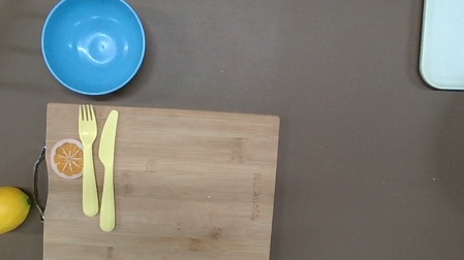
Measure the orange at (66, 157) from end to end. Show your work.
Physical span ~ 5.6 cm
Endpoints: (66, 138), (66, 177)
Apparent span = 177 - 138 = 39 px
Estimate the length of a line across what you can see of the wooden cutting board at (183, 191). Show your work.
Physical span ~ 32.1 cm
Endpoints: (48, 184), (273, 196)
Apparent span = sqrt((273 - 48)**2 + (196 - 184)**2) = 225 px
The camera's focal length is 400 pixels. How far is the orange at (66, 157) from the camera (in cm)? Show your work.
Distance from the camera = focal length * physical span / apparent span = 400 * 5.6 / 39 = 57.4 cm
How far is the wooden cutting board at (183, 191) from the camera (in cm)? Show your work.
Distance from the camera = focal length * physical span / apparent span = 400 * 32.1 / 225 = 57.1 cm
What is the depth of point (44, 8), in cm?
56.6
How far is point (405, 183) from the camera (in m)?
0.587
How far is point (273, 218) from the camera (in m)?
0.588
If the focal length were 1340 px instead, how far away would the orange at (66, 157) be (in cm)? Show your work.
Distance from the camera = focal length * physical span / apparent span = 1340 * 5.6 / 39 = 192.4 cm
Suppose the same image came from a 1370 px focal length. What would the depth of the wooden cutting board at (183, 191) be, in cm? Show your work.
Distance from the camera = focal length * physical span / apparent span = 1370 * 32.1 / 225 = 195.5 cm
